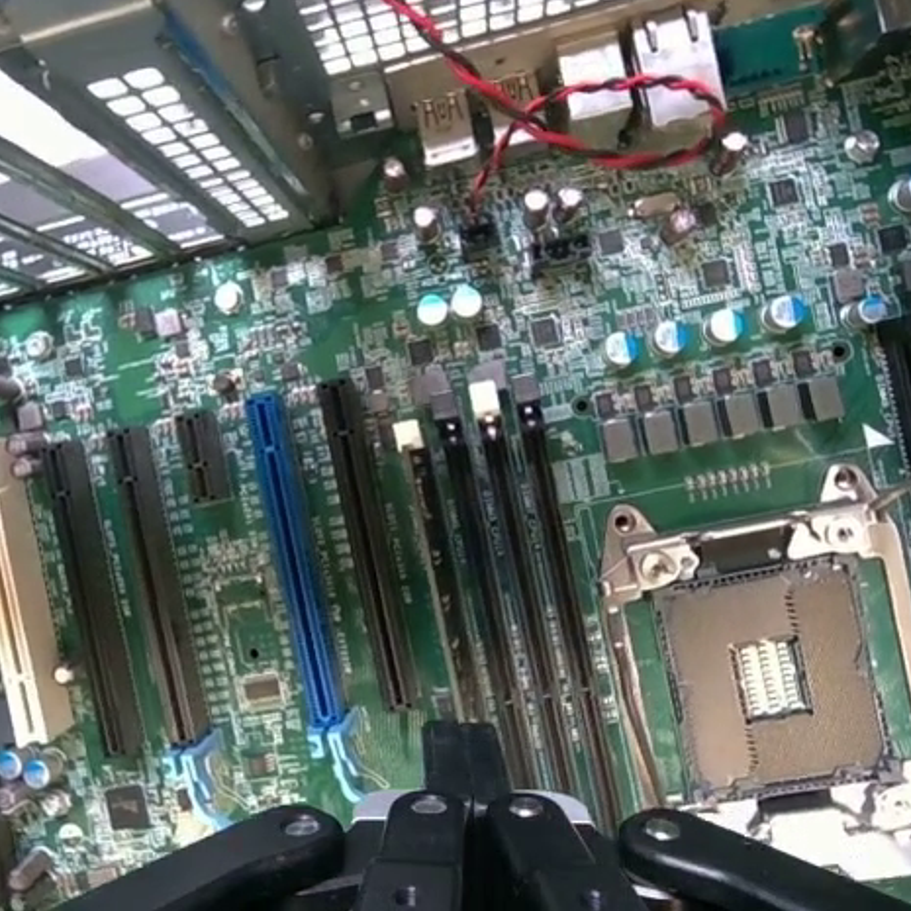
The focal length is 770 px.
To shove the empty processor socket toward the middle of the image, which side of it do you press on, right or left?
Right

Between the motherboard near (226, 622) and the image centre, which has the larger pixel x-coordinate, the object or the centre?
The centre

